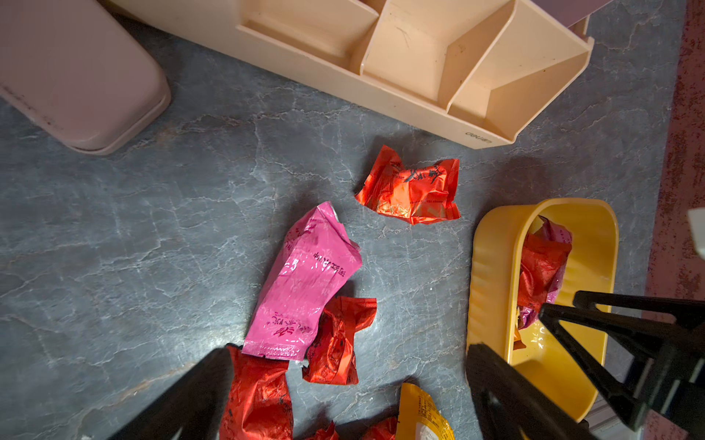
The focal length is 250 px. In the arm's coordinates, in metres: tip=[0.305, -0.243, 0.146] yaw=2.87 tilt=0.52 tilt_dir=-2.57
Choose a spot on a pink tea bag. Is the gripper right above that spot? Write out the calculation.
Pink tea bag: pixel (319, 259)
Spot straight below the gripper: (305, 282)
Error right in the image ≈ 0.010 m
Error up in the image ≈ 0.015 m
Image right, in the arm's axes = (cos(yaw), sin(yaw)) = (cos(2.87), sin(2.87)) = (-0.963, 0.268)
Image up, in the arm's axes = (-sin(yaw), cos(yaw)) = (-0.268, -0.963)
Move = error right × image right + error up × image up = 0.010 × (-0.963, 0.268) + 0.015 × (-0.268, -0.963) = (-0.014, -0.012) m
Goal = tip + move = (0.305, -0.243) + (-0.014, -0.012) = (0.291, -0.255) m
Length of the move = √((-0.014)² + (-0.012)²) = 0.018 m
Lined up (within 0.02 m)? 0.018 < 0.02, so yes
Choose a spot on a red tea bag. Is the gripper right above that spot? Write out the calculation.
Red tea bag: pixel (349, 314)
Spot straight below the gripper: (305, 282)
Error right in the image ≈ 0.041 m
Error up in the image ≈ -0.037 m
Image right, in the arm's axes = (cos(yaw), sin(yaw)) = (cos(2.87), sin(2.87)) = (-0.963, 0.268)
Image up, in the arm's axes = (-sin(yaw), cos(yaw)) = (-0.268, -0.963)
Move = error right × image right + error up × image up = 0.041 × (-0.963, 0.268) + (-0.037) × (-0.268, -0.963) = (-0.030, 0.047) m
Goal = tip + move = (0.305, -0.243) + (-0.030, 0.047) = (0.275, -0.196) m
Length of the move = √((-0.030)² + 0.047²) = 0.056 m
Lined up (within 0.02 m)? 0.056 ≥ 0.02, so no
